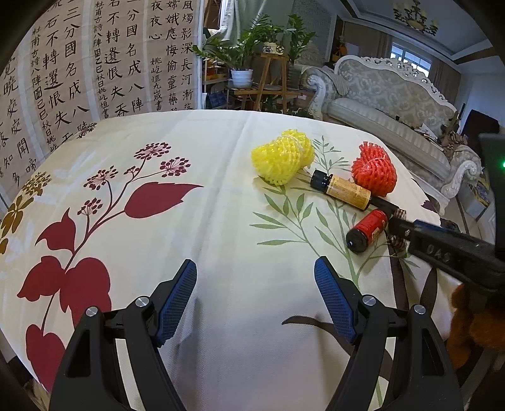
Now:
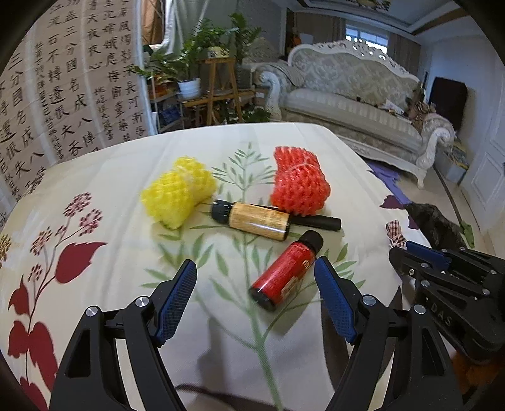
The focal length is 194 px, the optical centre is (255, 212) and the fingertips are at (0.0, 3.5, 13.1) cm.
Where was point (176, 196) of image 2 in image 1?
[293, 157]
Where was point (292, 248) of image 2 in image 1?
[375, 212]
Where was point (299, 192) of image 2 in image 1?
[381, 176]
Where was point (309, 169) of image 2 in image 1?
[387, 162]
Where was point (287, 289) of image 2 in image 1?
[374, 236]
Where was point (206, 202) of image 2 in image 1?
[299, 172]
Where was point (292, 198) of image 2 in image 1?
[375, 179]
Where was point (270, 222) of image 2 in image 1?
[358, 194]
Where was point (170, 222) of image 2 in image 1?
[277, 178]
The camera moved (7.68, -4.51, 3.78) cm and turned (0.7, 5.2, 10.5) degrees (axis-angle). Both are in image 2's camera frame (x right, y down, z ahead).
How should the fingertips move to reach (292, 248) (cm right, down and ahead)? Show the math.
Same point in image 1: (375, 212)
Lens distortion: too large to triangulate
Estimated depth ≈ 14.1 cm
Right of the camera = (x - centre x) · depth / focal length = (292 - 255) · 14.1 / 194 = 2.7 cm
Down from the camera = (y - centre y) · depth / focal length = (248 - 212) · 14.1 / 194 = 2.6 cm
Offset = (right, down, depth) - fingertips = (2.7, 2.6, 14.1) - (0.0, 3.5, 13.1) = (2.7, -0.9, 1.0) cm
Between the fingers? maybe
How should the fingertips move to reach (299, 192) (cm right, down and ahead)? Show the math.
Same point in image 1: (381, 176)
Lens distortion: too large to triangulate
Estimated depth ≈ 15.3 cm
Right of the camera = (x - centre x) · depth / focal length = (299 - 255) · 15.3 / 194 = 3.5 cm
Down from the camera = (y - centre y) · depth / focal length = (192 - 212) · 15.3 / 194 = -1.6 cm
Offset = (right, down, depth) - fingertips = (3.5, -1.6, 15.3) - (0.0, 3.5, 13.1) = (3.5, -5.1, 2.2) cm
Between the fingers? no
